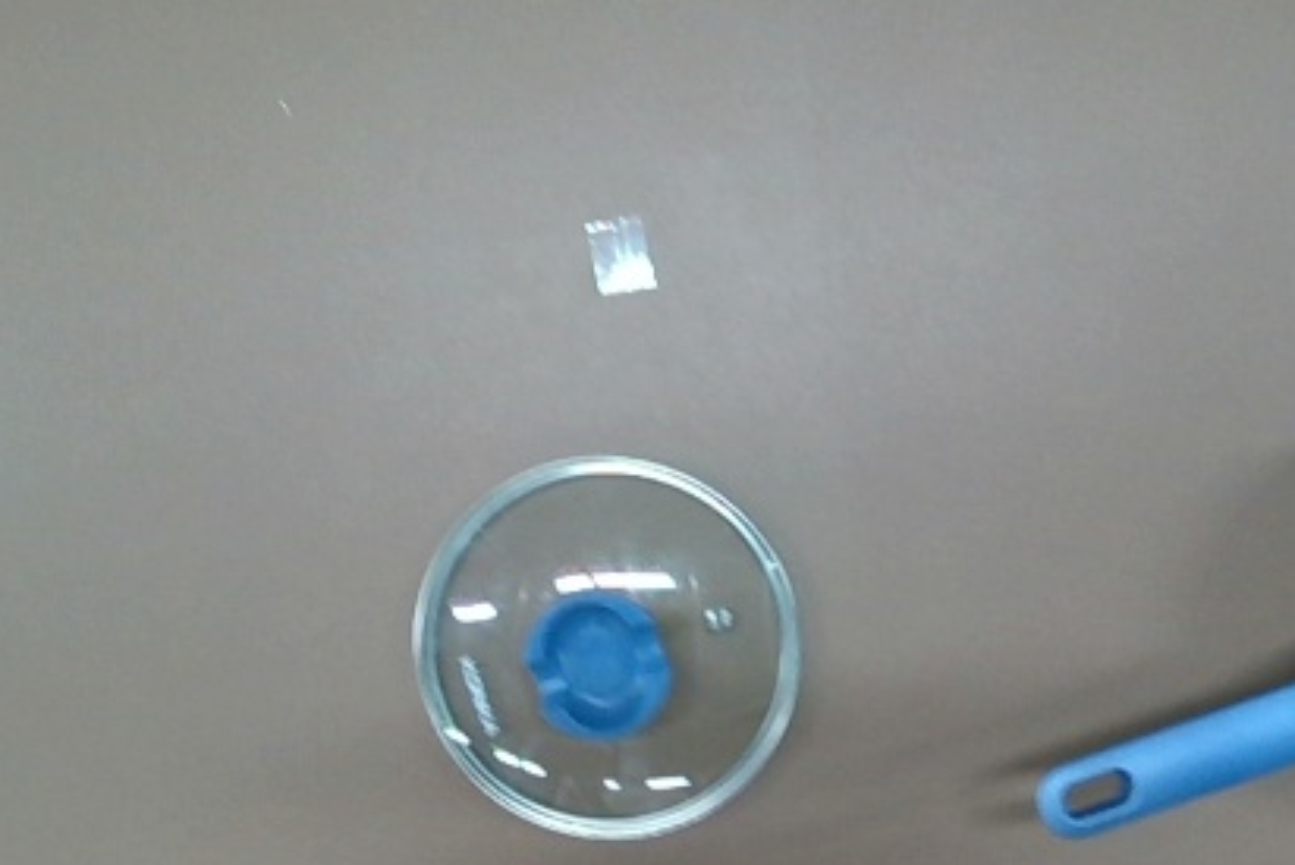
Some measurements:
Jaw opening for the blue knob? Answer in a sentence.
Width-wise, the blue knob comes in at 2in.
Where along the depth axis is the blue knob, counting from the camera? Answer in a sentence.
The estimated depth of the blue knob from the camera is 19in.
